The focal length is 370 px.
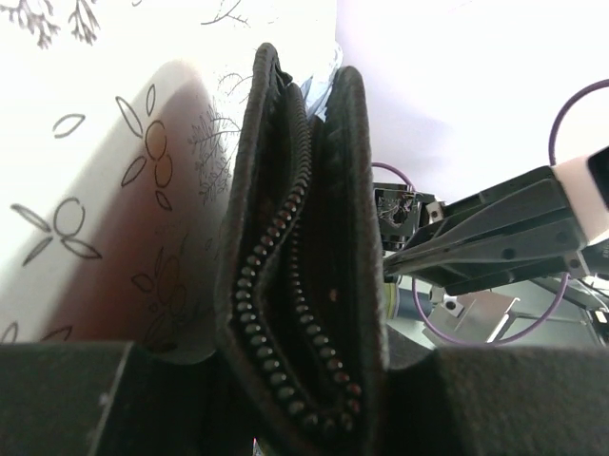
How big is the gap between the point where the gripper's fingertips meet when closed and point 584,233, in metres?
0.210

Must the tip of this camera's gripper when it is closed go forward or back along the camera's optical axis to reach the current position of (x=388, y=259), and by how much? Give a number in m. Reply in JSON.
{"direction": "forward", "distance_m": 0.105}

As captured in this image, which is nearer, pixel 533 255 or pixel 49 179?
pixel 49 179

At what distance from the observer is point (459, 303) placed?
2.999 feet

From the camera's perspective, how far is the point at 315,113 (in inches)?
3.94

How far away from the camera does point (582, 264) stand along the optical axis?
0.243 meters

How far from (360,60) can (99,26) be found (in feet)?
2.151

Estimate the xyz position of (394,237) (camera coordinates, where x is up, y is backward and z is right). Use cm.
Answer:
(-0.8, -46.5, 12.1)

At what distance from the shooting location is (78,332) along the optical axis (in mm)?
66

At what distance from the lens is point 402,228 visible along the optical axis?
463 mm

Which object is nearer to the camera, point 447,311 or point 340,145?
point 340,145

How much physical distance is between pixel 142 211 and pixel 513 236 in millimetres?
244

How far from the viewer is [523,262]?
26.5 cm

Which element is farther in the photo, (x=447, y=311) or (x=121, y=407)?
(x=447, y=311)

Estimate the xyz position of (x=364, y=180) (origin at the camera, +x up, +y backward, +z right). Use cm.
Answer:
(1.0, -7.1, 1.3)

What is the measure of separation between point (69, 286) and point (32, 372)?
34 millimetres

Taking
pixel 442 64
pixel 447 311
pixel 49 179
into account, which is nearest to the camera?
pixel 49 179

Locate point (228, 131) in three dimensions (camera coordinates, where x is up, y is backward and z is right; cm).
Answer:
(3.5, -13.1, -2.4)

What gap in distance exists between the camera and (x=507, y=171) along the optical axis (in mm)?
756

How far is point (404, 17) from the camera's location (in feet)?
1.923

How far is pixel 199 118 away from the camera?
0.105m

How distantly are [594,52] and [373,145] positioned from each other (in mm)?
374

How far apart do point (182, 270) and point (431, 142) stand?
724mm

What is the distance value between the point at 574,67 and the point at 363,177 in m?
0.727

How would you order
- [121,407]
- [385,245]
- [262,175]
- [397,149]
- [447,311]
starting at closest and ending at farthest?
1. [121,407]
2. [262,175]
3. [385,245]
4. [397,149]
5. [447,311]

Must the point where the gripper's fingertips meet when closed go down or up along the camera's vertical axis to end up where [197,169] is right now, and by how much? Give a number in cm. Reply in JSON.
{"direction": "up", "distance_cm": 3.6}

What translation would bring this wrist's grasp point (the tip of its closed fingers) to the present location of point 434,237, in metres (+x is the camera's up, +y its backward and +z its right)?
(0.014, -0.135, 0.106)
